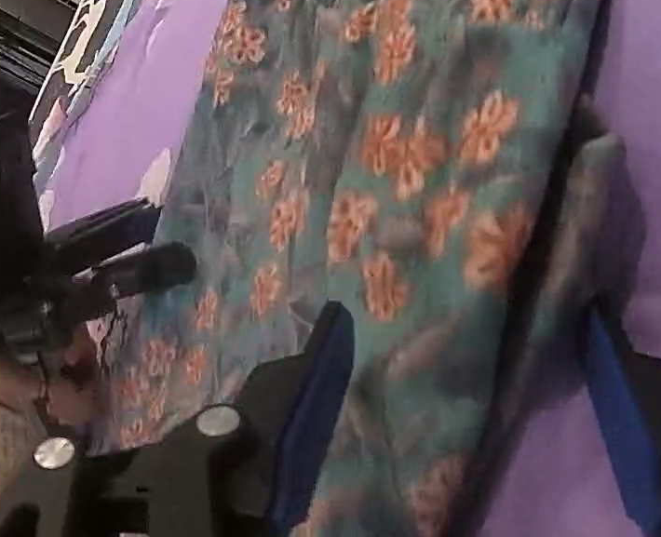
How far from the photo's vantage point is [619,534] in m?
0.086

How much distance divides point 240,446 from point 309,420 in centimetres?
1.5

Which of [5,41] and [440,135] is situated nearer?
[440,135]

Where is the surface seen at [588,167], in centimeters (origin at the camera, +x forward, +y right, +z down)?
(10.1, 5.0, -1.9)

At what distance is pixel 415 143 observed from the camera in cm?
14.2

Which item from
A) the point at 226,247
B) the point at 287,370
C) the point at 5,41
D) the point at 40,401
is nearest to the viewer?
the point at 287,370

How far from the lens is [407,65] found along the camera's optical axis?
6.14 inches

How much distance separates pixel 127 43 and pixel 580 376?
2.692 ft

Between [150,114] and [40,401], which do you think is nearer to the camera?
[40,401]

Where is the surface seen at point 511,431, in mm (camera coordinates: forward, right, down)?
(111, 35, 35)

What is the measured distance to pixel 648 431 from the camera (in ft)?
0.231

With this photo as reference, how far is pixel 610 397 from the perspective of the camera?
0.086m

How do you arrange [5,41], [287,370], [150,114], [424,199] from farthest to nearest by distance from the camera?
[5,41]
[150,114]
[424,199]
[287,370]

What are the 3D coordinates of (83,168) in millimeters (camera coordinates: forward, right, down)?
(666, -315, -109)

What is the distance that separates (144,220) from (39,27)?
4.789 m

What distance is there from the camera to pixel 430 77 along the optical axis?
14.4 cm

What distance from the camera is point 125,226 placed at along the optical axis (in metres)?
0.337

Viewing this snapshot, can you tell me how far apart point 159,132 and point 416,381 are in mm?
365

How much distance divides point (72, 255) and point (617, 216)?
0.315 meters

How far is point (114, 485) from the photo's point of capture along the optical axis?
79mm

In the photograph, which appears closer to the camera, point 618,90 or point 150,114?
point 618,90

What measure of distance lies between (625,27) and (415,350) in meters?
0.088

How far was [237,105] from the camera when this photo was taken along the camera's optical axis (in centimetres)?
24.5
